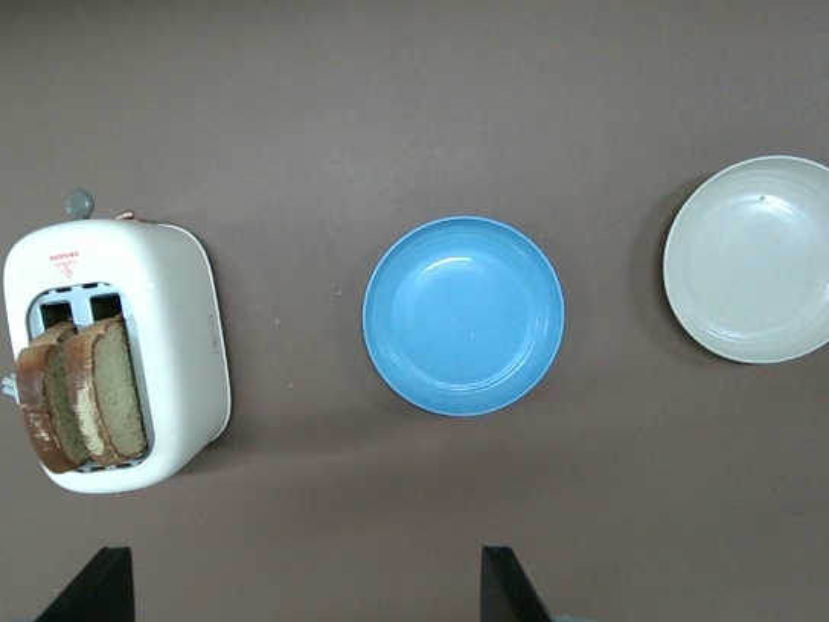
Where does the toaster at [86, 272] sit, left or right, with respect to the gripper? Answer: Left.
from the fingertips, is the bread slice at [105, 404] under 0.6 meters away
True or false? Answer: True.
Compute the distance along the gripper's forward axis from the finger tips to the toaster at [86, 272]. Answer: Approx. 302 millimeters.
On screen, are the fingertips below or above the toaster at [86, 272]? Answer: Below.
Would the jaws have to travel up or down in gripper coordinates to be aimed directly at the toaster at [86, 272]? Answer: Up.
